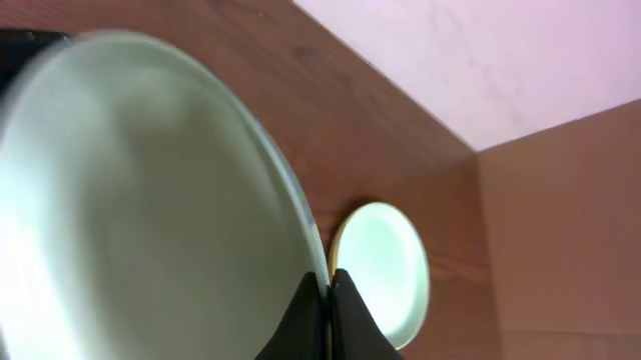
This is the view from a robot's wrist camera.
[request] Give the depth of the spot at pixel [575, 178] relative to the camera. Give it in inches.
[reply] 26.6
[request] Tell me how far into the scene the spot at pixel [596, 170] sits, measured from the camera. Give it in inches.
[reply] 25.8
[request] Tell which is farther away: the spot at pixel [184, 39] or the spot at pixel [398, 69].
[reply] spot at pixel [398, 69]
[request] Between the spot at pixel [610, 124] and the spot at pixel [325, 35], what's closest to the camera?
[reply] spot at pixel [325, 35]
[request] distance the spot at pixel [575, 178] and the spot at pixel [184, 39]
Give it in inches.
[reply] 30.5
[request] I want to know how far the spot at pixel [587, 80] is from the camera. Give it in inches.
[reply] 23.9
